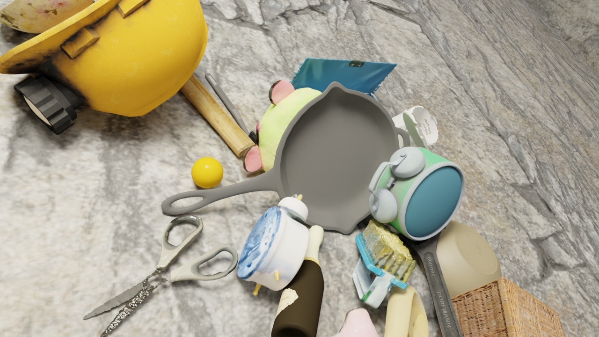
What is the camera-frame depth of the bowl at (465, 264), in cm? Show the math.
Opposite edges: (451, 220), (478, 287)
Actual size parallel to the image plane ≈ 11.2 cm
Size in pixels = √((478 − 451)² + (287 − 220)²) = 72 px
Focal length ≈ 430 px
Distance = focal length × actual size ÷ size in pixels = 430 × 11.2 ÷ 72 = 66.9 cm
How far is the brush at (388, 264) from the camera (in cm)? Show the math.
Opposite edges: (375, 220), (375, 308)
Actual size parallel to the image plane ≈ 11.6 cm
Size in pixels = 308 − 220 = 88 px
Distance = focal length × actual size ÷ size in pixels = 430 × 11.6 ÷ 88 = 56.7 cm
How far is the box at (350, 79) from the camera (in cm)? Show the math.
Opposite edges: (290, 82), (396, 64)
Actual size parallel to the image plane ≈ 18.8 cm
Size in pixels = √((396 − 290)² + (82 − 64)²) = 108 px
Distance = focal length × actual size ÷ size in pixels = 430 × 18.8 ÷ 108 = 74.9 cm
